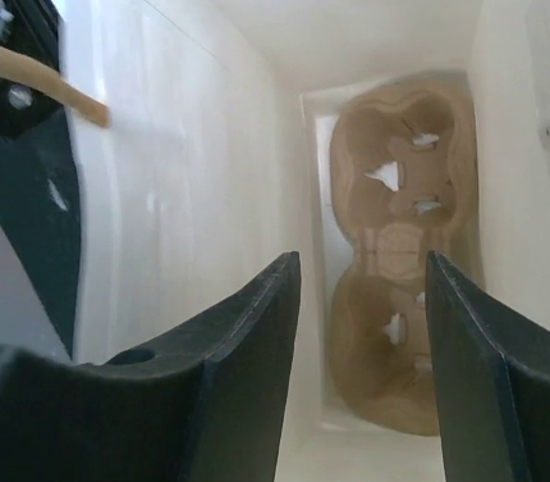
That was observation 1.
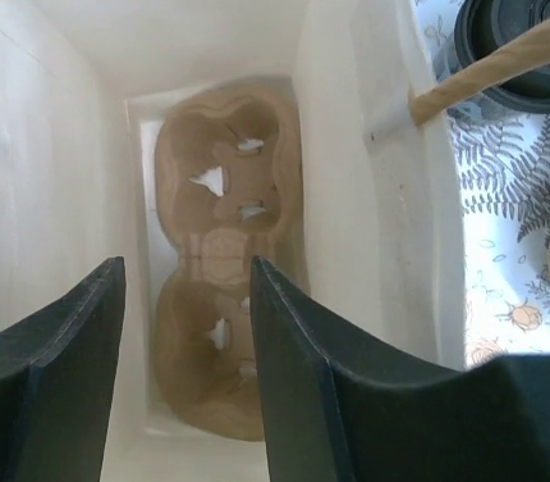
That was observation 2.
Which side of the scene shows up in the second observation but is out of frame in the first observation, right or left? Right
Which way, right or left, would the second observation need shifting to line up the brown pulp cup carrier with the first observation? Right
